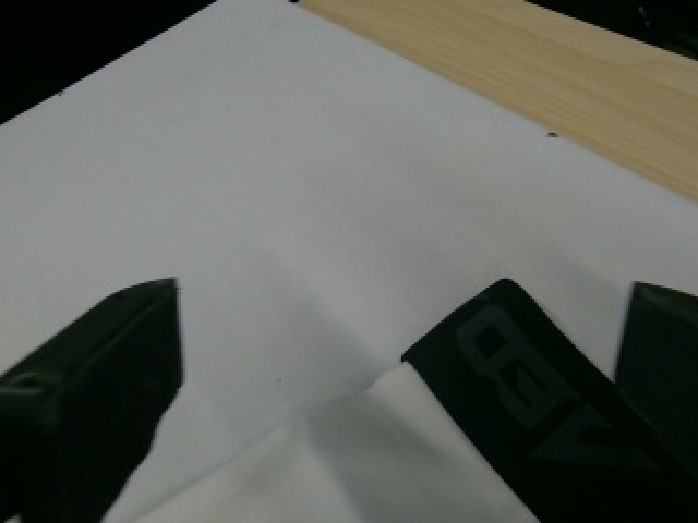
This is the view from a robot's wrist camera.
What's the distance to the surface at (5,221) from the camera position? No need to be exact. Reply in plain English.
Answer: Looks like 19 centimeters.
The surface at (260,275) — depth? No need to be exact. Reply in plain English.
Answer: 16 centimeters.
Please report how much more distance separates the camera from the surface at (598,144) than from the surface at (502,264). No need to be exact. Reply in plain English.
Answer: By about 5 centimeters.
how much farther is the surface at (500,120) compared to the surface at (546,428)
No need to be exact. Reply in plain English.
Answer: It's 7 centimeters deeper.
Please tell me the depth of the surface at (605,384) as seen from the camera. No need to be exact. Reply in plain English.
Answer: That's 12 centimeters.
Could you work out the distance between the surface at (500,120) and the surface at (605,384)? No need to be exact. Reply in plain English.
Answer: Around 11 centimeters, point to point.
